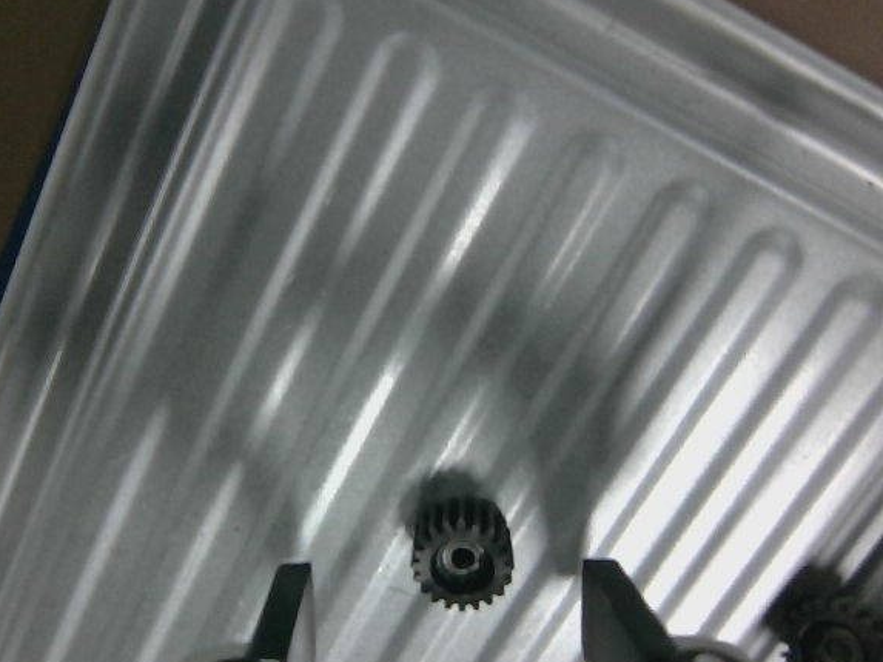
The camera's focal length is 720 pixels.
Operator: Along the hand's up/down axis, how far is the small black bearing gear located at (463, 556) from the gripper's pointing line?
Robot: up by 1.2 cm
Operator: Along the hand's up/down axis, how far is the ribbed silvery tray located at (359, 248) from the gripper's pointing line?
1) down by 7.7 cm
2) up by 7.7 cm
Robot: 2) up by 7.7 cm
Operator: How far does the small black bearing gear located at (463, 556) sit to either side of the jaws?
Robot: right by 0.3 cm
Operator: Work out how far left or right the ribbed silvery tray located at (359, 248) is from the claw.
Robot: left by 1.9 cm
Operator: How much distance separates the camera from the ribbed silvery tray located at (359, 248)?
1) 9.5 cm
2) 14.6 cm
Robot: 2) 14.6 cm
